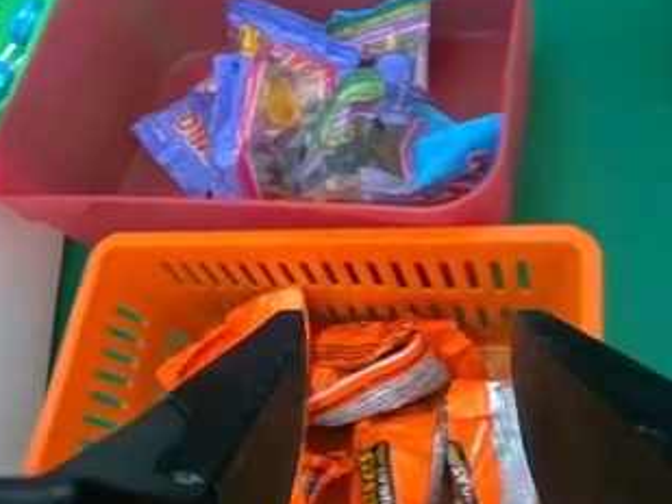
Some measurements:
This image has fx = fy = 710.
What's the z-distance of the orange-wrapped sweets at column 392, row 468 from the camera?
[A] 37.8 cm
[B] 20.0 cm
[B] 20.0 cm
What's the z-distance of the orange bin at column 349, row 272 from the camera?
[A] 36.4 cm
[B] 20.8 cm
[B] 20.8 cm
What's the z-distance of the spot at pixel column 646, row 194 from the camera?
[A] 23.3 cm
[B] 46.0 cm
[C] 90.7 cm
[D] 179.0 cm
[A] 23.3 cm
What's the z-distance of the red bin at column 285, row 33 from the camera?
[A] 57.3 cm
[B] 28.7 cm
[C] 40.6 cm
[B] 28.7 cm
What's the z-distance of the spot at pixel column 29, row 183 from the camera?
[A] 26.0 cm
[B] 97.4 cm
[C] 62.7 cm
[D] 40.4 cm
[A] 26.0 cm
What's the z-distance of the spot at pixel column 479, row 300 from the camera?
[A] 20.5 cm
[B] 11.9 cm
[A] 20.5 cm
